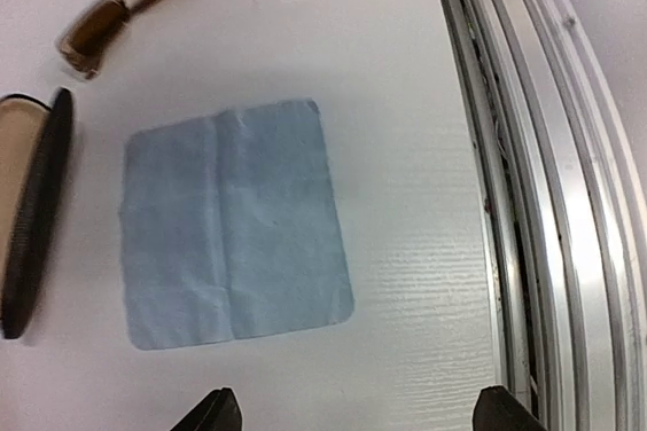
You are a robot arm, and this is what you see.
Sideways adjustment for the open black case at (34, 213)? 187 millimeters left.
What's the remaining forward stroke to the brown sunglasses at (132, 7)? Roughly 238 millimeters.
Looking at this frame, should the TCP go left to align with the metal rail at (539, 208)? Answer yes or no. No.
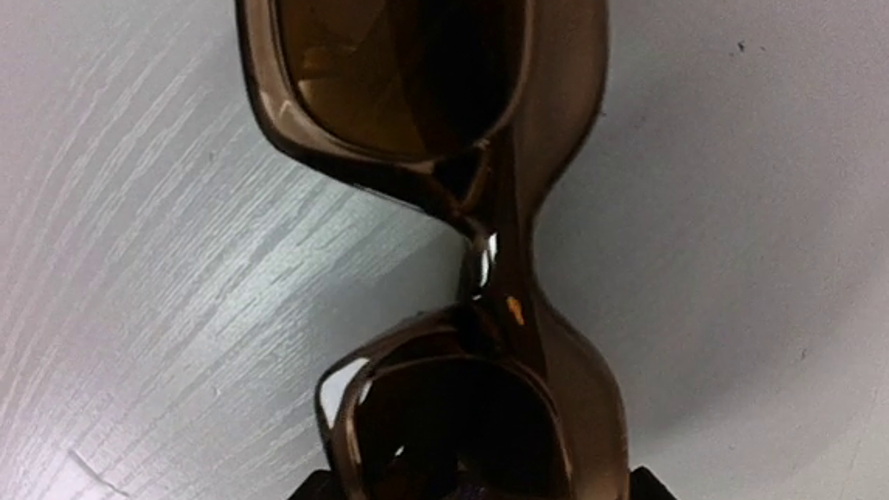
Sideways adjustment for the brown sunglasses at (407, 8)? 9 millimeters left.
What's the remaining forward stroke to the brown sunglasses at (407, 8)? Roughly 8 millimeters.
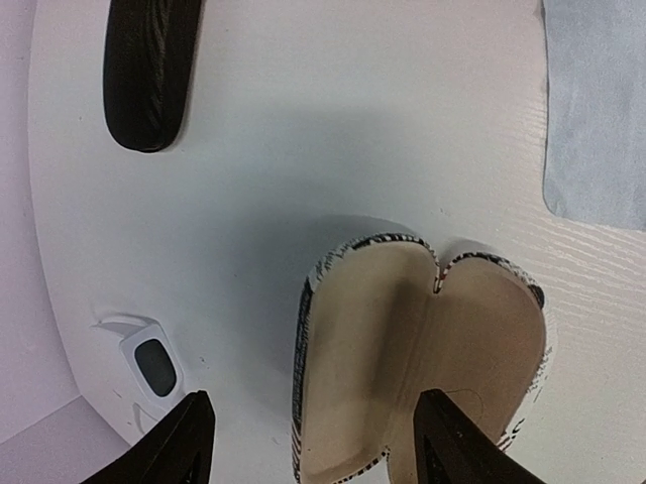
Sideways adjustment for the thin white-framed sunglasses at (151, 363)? 133 millimeters left.
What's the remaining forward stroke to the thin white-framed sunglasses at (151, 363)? Roughly 118 millimeters.
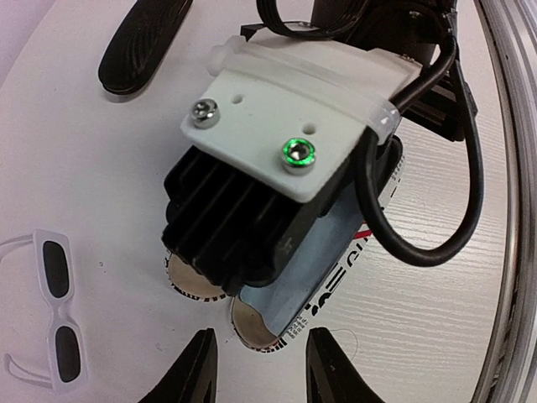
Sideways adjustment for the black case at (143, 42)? 116 millimeters left.
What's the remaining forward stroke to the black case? Roughly 216 millimeters.
